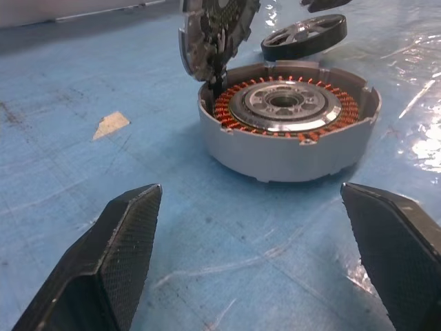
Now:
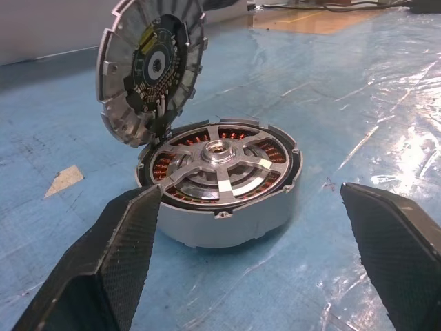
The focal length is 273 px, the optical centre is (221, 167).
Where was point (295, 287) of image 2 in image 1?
hidden
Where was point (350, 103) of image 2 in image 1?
[399, 59]
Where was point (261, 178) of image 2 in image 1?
[334, 114]
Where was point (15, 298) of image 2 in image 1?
[83, 225]
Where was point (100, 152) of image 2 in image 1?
[142, 100]
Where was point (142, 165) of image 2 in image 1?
[203, 101]
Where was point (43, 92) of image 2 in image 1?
[70, 49]
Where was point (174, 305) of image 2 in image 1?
[251, 235]
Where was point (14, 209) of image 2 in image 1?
[64, 150]
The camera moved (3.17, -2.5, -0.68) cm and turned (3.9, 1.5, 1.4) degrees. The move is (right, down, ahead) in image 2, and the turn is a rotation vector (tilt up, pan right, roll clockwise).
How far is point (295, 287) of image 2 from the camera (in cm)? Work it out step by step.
Match in image 1: hidden, so can't triangulate
Estimated depth ~ 12.5 cm
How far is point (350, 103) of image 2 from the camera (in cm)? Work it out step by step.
Match in image 1: (399, 59)
Lens distortion: small
Corrected for the turn = (399, 59) rotated by (-3.9, -1.5, -1.4) degrees = (383, 77)
Disparity in x = 383 - 350 = 33 px
Pixels from centre = 383 - 221 = 162 px
Depth = (focal length * move right - pixels from centre * move ahead) / disparity = (273 * 3.17 - 162 * (-0.68)) / 33 = (865.41 - (-110.16)) / 33 = 975.57 / 33 = 29.6 cm
